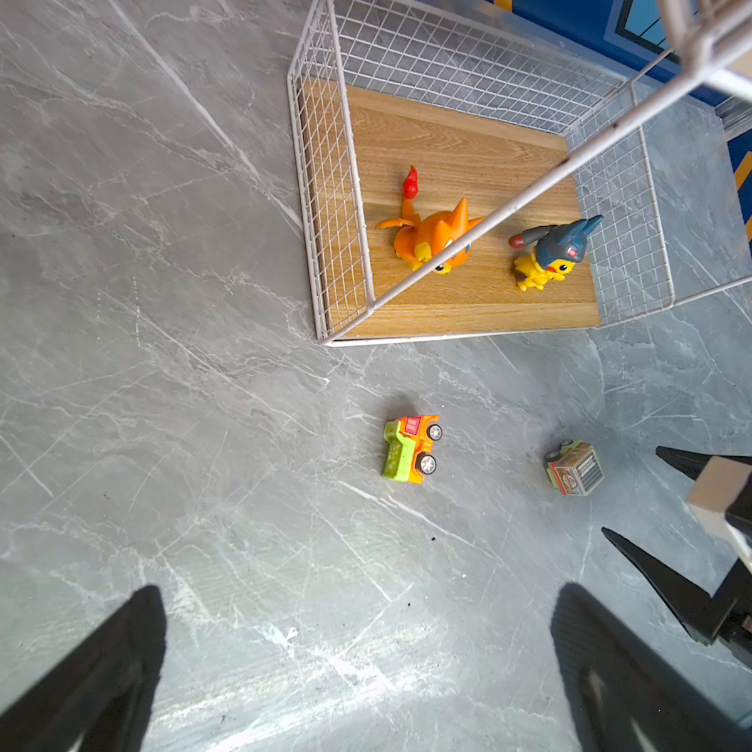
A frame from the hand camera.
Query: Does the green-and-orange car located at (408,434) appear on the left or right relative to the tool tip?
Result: Right.
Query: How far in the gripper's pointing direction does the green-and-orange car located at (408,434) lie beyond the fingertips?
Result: 182 mm.
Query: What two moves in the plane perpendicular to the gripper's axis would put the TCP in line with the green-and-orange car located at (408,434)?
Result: Right: 35 mm / down: 82 mm.
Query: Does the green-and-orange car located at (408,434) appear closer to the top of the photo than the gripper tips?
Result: Yes.
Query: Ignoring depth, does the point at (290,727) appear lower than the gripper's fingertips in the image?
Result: Yes.
